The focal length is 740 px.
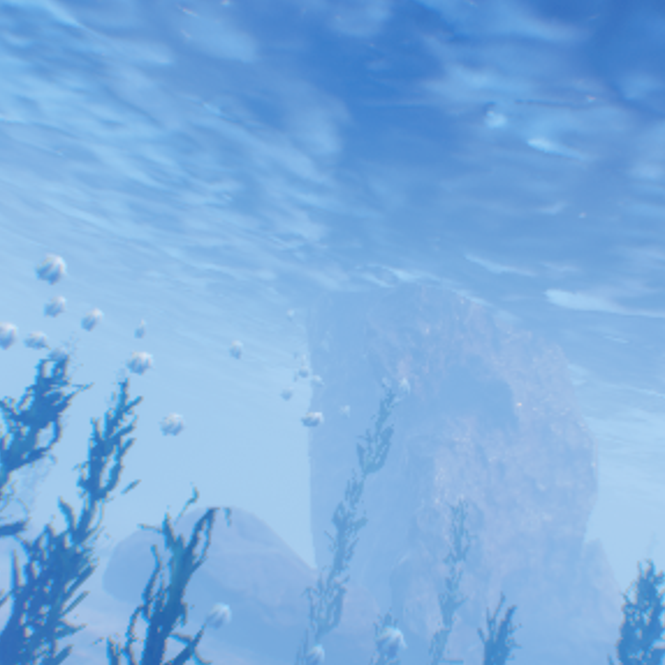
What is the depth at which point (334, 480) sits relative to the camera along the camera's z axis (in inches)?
1161

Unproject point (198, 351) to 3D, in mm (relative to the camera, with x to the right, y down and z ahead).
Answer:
(-9227, 1544, 54615)

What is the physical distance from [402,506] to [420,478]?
8.82 feet

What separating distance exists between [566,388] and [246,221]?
46.1ft

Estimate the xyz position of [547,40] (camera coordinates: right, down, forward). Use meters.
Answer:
(3.54, -4.66, 12.00)

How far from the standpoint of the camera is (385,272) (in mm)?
25547

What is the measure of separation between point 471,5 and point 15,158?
18179 mm

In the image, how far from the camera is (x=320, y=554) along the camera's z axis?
30.2 meters

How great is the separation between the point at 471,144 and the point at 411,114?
1.46m

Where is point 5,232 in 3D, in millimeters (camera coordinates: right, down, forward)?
(-14319, -4273, 35714)

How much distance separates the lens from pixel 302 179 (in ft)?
66.3

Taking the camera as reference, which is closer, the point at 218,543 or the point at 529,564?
the point at 218,543

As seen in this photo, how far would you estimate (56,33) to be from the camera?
1684 cm

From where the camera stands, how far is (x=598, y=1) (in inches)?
427

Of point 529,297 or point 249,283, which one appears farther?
point 249,283

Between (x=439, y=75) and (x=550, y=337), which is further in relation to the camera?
(x=550, y=337)

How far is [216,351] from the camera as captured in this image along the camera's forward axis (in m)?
52.3

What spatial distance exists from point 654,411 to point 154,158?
25125 mm

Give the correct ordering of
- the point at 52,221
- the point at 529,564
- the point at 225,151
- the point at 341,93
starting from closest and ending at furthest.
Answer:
1. the point at 341,93
2. the point at 225,151
3. the point at 529,564
4. the point at 52,221

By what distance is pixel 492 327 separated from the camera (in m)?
26.8

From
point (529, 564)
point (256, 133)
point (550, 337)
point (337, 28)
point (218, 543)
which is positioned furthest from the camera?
point (550, 337)

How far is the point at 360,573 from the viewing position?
27578mm

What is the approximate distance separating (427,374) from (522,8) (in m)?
15.3
